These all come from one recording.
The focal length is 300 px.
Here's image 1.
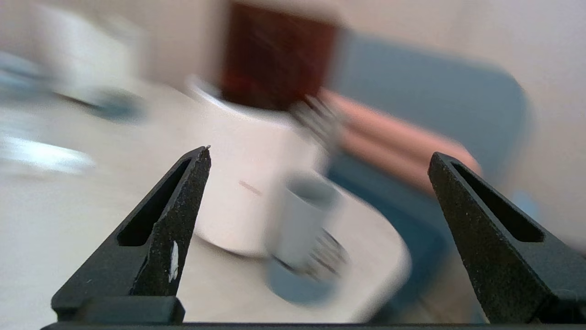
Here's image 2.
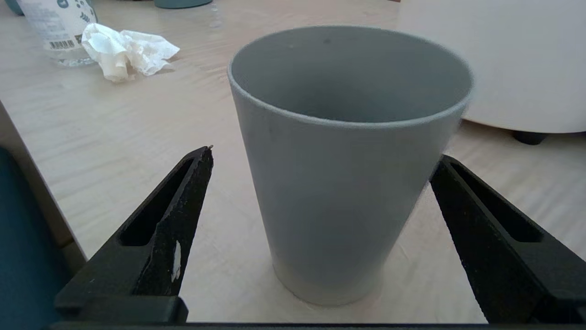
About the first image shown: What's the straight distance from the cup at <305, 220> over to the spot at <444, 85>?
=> 111.9 cm
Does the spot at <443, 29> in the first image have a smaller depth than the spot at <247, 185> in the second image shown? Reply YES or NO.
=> NO
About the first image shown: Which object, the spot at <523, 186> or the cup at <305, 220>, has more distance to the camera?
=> The spot at <523, 186>
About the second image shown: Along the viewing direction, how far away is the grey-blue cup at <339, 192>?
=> 8.4 cm
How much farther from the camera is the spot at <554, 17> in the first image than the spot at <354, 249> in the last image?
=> 87.8 cm
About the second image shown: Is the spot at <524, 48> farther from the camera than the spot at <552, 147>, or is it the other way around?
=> The spot at <552, 147>
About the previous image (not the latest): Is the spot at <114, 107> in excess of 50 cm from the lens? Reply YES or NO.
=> YES
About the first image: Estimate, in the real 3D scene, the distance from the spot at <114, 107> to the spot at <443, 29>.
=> 118.5 cm
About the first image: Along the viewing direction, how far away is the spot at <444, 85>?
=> 122.8 cm
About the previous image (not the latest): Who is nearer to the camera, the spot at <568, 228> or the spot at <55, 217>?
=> The spot at <55, 217>
